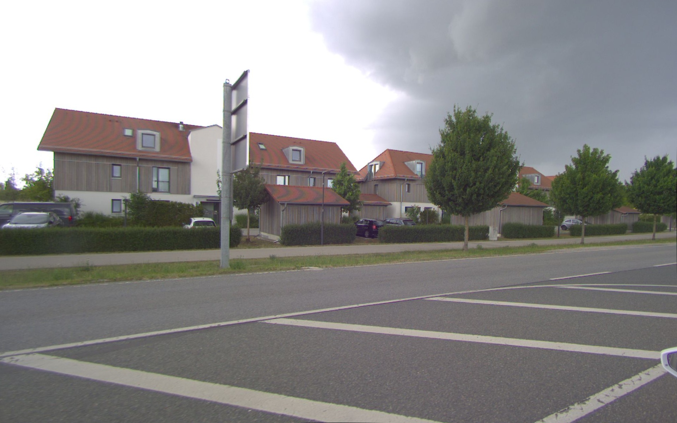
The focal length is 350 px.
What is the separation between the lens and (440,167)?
1810cm

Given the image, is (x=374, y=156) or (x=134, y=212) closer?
(x=134, y=212)

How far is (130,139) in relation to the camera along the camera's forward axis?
101 ft

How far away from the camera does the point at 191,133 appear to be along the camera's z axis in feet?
105

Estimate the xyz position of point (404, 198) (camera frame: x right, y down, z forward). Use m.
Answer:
(8.17, -1.86, 44.63)

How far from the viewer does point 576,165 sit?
24501 mm

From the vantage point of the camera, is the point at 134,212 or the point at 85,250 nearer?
the point at 85,250

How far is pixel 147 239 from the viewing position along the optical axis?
16.6 meters

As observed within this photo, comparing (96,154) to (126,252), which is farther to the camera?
(96,154)

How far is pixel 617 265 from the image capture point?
1058 cm

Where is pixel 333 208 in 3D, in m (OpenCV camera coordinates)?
(-0.51, -0.38, 23.36)

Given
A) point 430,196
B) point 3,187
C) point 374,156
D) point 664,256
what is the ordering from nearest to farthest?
point 664,256 < point 430,196 < point 3,187 < point 374,156

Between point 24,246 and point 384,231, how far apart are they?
18.5 m

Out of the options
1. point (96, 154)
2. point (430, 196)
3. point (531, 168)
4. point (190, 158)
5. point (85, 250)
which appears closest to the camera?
point (85, 250)

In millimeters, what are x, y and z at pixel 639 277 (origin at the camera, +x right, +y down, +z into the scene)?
(7266, 1479, 8456)

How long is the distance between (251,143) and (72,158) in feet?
50.6

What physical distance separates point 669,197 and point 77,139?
49.2 m

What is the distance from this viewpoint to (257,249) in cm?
1676

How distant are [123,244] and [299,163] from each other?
2236 centimetres

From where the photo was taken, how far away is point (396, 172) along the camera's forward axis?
43.1 metres

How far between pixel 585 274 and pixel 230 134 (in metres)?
11.1

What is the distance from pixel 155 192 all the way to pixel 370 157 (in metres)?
29.4

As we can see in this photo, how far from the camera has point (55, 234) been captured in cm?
1482
